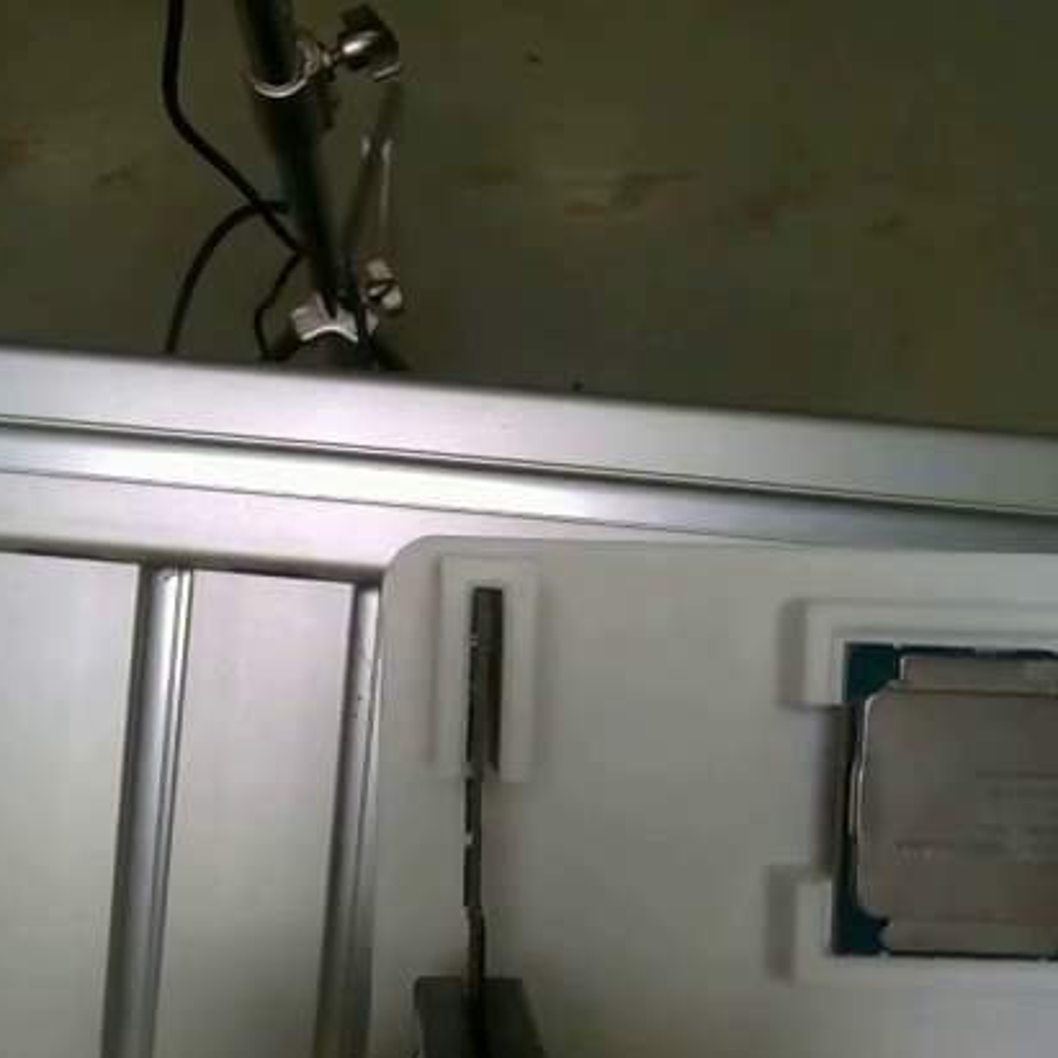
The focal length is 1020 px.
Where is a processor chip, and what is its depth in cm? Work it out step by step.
Pixel: (979, 752)
Opposite edges: (971, 955), (982, 652)
Apparent span = sqrt((982 - 971)^2 + (955 - 652)^2) = 303 px
Physical span: about 4.9 cm
Distance = focal length * physical span / apparent span = 1020 * 4.9 / 303 = 16.5 cm
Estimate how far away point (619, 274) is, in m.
1.030
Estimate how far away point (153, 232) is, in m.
1.021
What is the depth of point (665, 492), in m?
0.184
